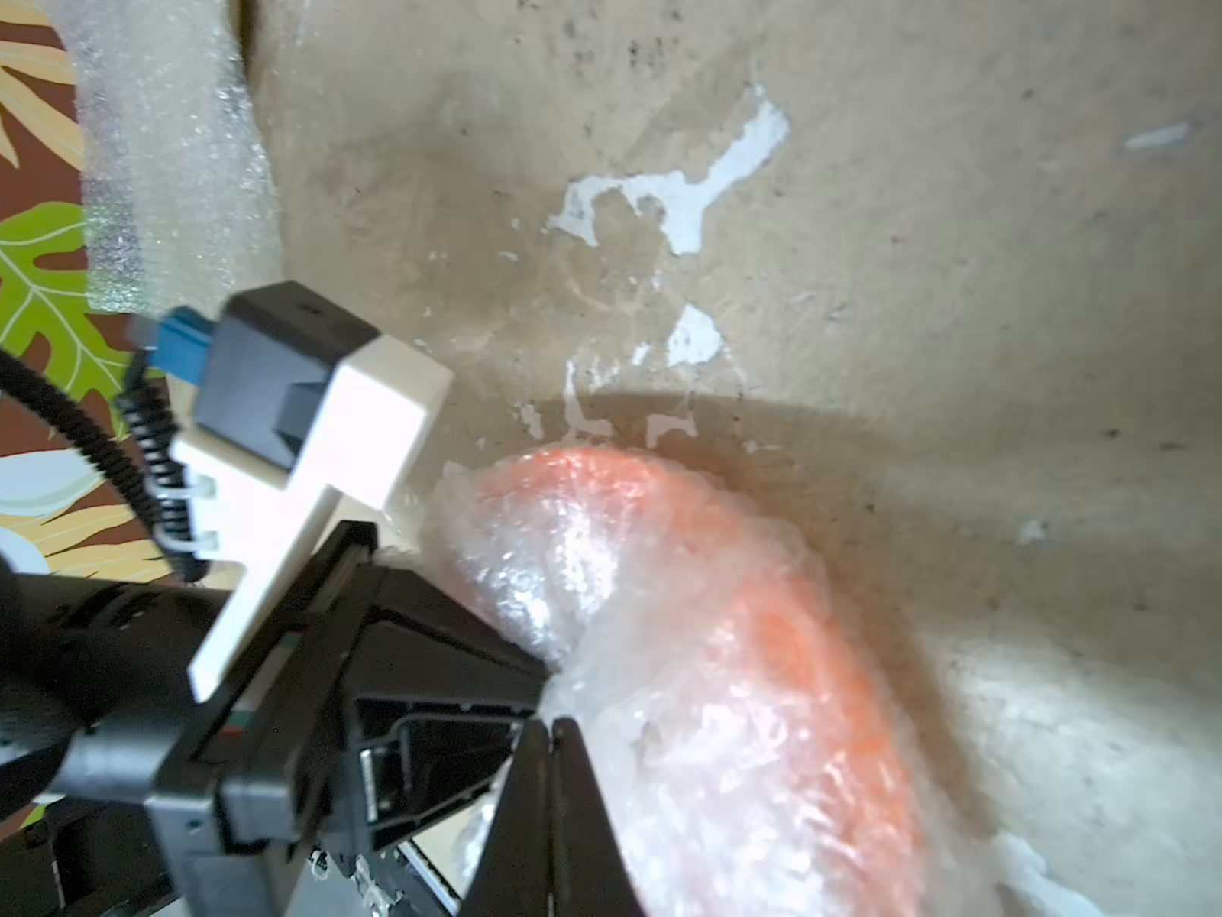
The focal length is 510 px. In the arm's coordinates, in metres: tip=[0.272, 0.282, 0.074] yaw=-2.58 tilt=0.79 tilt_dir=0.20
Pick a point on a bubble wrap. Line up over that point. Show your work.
Bubble wrap: at (173, 106)
Where the gripper would land: (709, 616)
Offset right in the image ≈ -0.329 m
Offset up in the image ≈ 0.191 m
Image right, in the arm's axes = (cos(yaw), sin(yaw)) = (cos(-2.58), sin(-2.58)) = (-0.846, -0.533)
Image up, in the arm's axes = (-sin(yaw), cos(yaw)) = (0.533, -0.846)
Move = offset right · image right + offset up · image up = -0.329 · (-0.846, -0.533) + 0.191 · (0.533, -0.846) = (0.380, 0.014) m
Goal = tip + move = (0.272, 0.282) + (0.380, 0.014) = (0.652, 0.296) m
Length of the move = √(0.380² + 0.014²) = 0.380 m
Lined up to begin with (within 0.02 m)? 0.380 ≥ 0.02, so no
